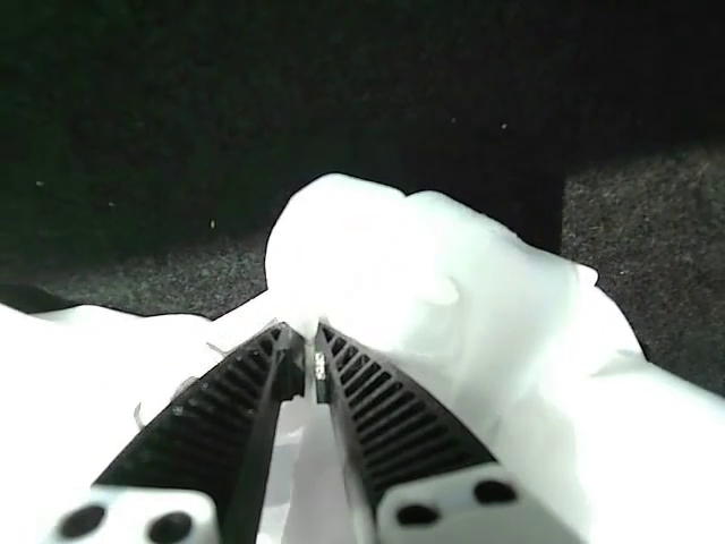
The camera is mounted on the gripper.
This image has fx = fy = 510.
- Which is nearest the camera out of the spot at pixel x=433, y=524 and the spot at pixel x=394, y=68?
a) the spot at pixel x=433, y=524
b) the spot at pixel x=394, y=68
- a
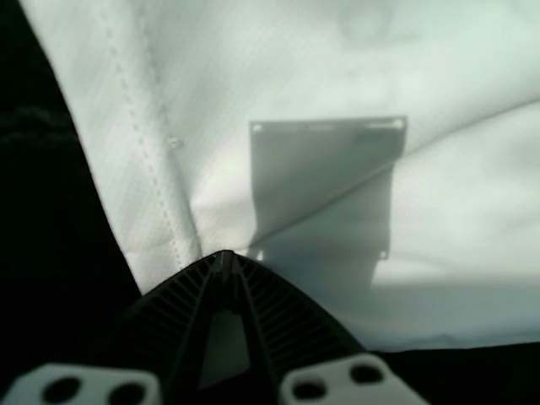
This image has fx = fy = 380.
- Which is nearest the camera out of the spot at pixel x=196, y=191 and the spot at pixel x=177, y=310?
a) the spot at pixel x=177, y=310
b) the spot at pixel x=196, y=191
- a
